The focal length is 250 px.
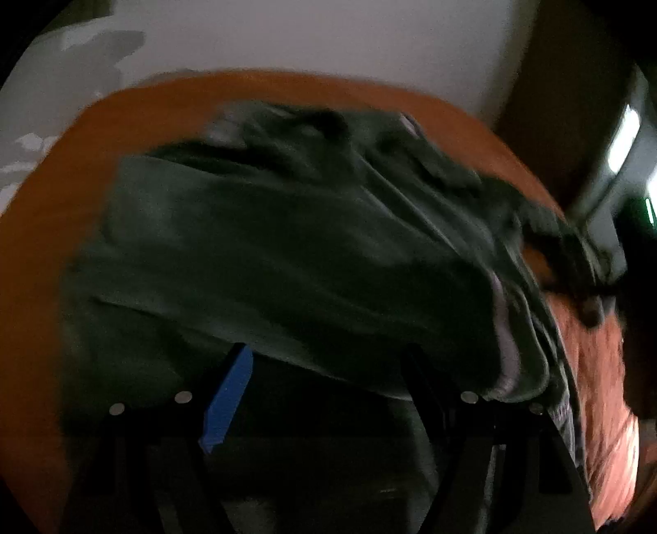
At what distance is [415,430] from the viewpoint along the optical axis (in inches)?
5.69

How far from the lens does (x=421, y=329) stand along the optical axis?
176mm

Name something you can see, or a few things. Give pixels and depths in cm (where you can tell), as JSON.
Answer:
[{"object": "round orange counter", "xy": [61, 197]}, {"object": "pale wall", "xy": [328, 37]}, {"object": "garment", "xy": [287, 246], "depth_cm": 19.8}]

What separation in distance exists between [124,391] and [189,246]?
0.424ft

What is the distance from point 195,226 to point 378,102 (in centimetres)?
56.5

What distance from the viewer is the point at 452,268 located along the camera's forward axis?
210mm

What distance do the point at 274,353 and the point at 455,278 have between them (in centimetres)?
16.2

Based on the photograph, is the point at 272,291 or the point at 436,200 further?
the point at 436,200

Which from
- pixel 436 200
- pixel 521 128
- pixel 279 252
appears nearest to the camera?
pixel 279 252

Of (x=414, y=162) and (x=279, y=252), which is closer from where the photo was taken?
(x=279, y=252)

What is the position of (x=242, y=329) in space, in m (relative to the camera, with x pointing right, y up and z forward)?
(-0.058, -0.036, 0.163)

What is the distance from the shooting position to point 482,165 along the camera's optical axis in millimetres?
419

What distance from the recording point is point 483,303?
0.190 metres

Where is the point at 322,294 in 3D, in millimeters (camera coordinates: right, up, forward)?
(-4, -13, 179)

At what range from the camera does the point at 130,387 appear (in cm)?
12.6

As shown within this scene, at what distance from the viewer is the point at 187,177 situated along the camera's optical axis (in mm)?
227

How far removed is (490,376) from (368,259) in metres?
0.139

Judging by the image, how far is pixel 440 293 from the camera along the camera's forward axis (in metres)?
0.194
